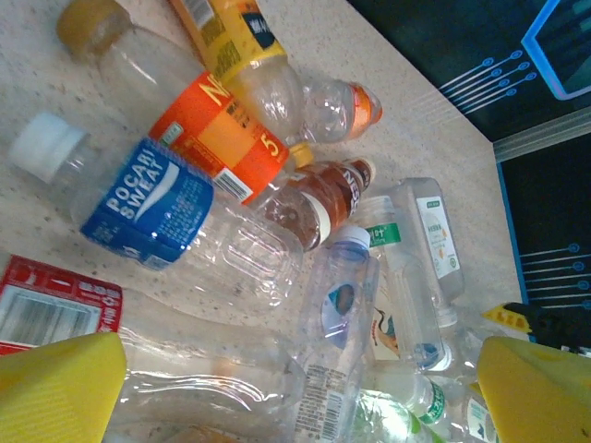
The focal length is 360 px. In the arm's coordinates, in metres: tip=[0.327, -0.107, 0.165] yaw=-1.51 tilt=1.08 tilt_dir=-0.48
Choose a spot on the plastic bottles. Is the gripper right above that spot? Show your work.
Plastic bottles: at (239, 258)
Spot straight below the gripper: (147, 357)
Offset right in the image ≈ 0.042 m
Offset up in the image ≈ 0.054 m
Image right, in the arm's axes = (cos(yaw), sin(yaw)) = (cos(-1.51), sin(-1.51)) = (0.061, -0.998)
Image up, in the arm's axes = (-sin(yaw), cos(yaw)) = (0.998, 0.061)
Move = offset right × image right + offset up × image up = 0.042 × (0.061, -0.998) + 0.054 × (0.998, 0.061) = (0.056, -0.039) m
Target = tip + move = (0.327, -0.107) + (0.056, -0.039) = (0.383, -0.146) m
Length of the move = √(0.056² + (-0.039)²) = 0.068 m
Lined up (within 0.02 m)? 0.068 ≥ 0.02, so no
